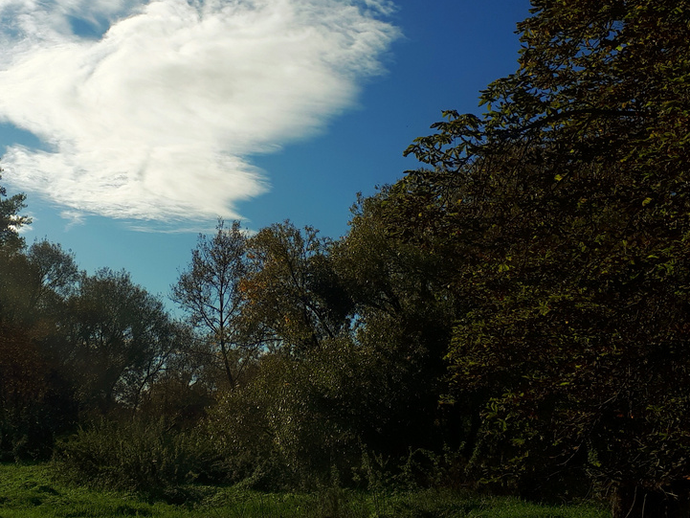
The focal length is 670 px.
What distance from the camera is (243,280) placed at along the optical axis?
31.3m

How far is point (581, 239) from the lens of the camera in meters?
9.38

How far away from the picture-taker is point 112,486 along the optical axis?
2231cm

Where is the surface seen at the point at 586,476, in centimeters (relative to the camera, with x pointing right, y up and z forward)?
(537, -489, 1763)

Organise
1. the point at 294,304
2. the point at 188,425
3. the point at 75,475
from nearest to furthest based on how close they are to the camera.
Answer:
the point at 75,475
the point at 294,304
the point at 188,425

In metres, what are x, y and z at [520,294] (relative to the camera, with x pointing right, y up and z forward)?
(2.19, -0.40, 9.41)

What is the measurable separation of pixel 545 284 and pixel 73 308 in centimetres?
4063

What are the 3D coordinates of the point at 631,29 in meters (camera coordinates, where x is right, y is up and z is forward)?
(3.28, 2.72, 8.26)

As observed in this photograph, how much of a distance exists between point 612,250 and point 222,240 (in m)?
34.0

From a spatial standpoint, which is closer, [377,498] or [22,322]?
[377,498]

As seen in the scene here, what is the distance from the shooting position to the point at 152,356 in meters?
50.1

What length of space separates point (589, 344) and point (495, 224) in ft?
7.40

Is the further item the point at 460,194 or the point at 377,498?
the point at 377,498

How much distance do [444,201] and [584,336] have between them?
8.31ft

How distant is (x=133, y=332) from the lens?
1918 inches

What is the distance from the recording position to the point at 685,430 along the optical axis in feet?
26.3

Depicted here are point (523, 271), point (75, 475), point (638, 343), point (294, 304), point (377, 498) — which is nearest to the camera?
point (638, 343)

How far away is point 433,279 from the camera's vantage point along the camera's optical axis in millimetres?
23370

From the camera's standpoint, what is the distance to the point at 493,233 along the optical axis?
1119 cm

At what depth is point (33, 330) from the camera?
3733 cm

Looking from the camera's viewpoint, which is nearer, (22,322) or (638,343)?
(638,343)

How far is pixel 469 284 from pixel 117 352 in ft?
129

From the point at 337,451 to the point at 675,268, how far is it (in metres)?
17.0
